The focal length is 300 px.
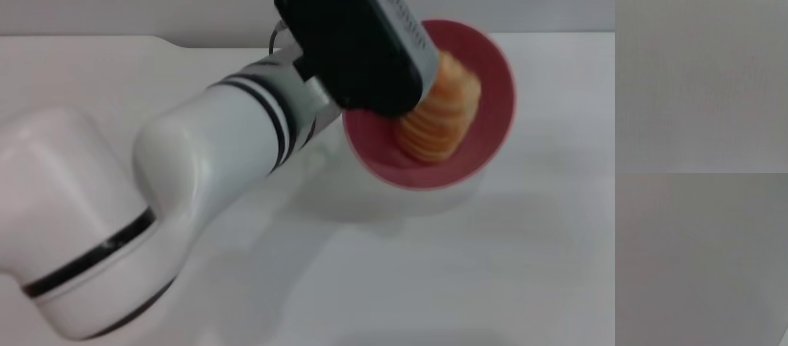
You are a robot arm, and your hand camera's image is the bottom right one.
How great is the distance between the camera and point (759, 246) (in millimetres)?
500

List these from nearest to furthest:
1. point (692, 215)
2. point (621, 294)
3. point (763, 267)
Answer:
1. point (621, 294)
2. point (692, 215)
3. point (763, 267)

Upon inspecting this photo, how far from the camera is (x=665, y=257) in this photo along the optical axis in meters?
0.385

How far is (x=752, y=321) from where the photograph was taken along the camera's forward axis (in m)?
0.493

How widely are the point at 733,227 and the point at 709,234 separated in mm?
50

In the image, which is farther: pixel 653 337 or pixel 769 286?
pixel 769 286

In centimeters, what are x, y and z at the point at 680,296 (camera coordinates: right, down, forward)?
(-2.8, 5.1, 40.0)

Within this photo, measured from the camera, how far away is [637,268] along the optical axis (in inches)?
14.21

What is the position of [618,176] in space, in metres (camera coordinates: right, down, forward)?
(-0.095, -0.095, 0.350)

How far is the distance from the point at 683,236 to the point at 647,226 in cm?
5.4

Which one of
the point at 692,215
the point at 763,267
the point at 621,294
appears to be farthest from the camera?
the point at 763,267

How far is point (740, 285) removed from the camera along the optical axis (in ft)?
1.558

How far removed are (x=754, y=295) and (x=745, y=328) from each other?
5.8cm

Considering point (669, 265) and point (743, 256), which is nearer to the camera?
point (669, 265)

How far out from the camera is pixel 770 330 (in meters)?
0.520

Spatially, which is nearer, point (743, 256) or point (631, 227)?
point (631, 227)

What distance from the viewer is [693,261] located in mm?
414

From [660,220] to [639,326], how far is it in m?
0.134

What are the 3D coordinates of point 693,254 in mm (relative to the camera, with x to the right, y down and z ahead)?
(-11, -7, 414)

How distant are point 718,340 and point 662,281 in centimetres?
13.6

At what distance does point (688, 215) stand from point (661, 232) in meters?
0.049

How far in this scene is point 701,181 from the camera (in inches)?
16.53

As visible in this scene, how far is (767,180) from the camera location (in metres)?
0.505
